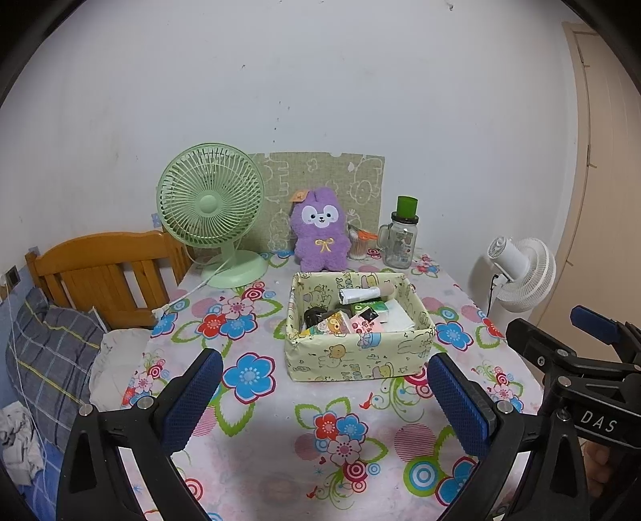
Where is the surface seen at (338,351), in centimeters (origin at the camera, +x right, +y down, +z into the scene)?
(1.9, 8.7, 29.2)

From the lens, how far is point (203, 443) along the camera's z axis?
0.24 meters

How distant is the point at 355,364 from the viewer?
312 mm

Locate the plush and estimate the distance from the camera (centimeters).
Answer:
(319, 235), 58.5 centimeters

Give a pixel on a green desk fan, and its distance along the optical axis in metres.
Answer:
(211, 208), 0.404 metres

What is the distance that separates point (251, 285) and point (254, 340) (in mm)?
184

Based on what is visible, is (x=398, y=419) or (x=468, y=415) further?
(x=398, y=419)

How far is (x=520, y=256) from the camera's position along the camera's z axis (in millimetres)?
639

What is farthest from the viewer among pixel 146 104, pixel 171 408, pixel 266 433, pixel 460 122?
pixel 460 122

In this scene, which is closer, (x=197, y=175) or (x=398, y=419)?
(x=398, y=419)

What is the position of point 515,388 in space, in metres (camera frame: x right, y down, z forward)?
(0.330, 0.186, 0.294)

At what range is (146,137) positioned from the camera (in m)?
0.47

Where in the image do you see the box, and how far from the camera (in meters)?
[353,356], 0.300 meters

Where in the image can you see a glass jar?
[399,240]

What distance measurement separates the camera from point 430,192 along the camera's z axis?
685 millimetres

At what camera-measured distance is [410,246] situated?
0.61 metres

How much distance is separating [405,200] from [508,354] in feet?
1.40

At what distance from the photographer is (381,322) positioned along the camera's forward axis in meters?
0.38

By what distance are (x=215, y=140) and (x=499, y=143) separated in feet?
3.04

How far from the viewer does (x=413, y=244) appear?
1.983 ft

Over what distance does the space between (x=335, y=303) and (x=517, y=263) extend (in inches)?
26.50
